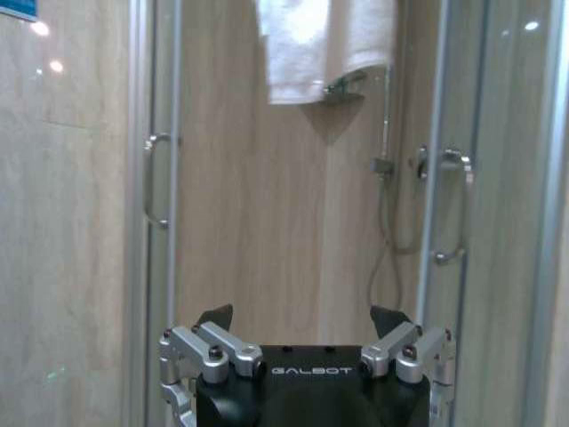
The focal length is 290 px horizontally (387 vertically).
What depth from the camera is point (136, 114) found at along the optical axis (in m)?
0.926

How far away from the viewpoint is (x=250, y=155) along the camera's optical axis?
119.8 centimetres

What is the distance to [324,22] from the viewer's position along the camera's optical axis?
32.8 centimetres

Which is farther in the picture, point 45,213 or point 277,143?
point 277,143

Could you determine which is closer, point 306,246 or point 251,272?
point 251,272

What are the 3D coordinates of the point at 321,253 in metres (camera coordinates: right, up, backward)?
(0.172, -0.132, -1.423)

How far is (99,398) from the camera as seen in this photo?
3.151ft

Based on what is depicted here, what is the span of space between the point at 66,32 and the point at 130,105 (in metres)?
0.216

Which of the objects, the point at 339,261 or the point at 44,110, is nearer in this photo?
the point at 44,110

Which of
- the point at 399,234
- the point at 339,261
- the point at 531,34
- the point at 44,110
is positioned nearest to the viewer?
the point at 531,34

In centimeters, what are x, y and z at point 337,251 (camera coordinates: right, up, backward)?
(23.4, -11.8, -133.0)

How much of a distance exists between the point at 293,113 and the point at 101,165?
0.757 meters

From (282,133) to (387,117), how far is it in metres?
0.436

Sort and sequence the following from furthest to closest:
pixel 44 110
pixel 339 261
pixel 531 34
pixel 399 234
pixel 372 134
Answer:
pixel 339 261, pixel 372 134, pixel 399 234, pixel 44 110, pixel 531 34

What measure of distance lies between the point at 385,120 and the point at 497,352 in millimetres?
675

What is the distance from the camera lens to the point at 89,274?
3.030 ft

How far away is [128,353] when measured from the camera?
93.2cm

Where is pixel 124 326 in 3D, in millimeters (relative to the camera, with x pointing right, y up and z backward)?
(-541, -273, -960)

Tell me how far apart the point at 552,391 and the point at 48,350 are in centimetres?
138.2

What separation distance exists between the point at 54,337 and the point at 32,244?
225mm

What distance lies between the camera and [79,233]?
0.902 meters

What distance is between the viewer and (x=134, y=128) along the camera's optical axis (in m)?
0.929

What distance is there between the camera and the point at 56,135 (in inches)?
33.72
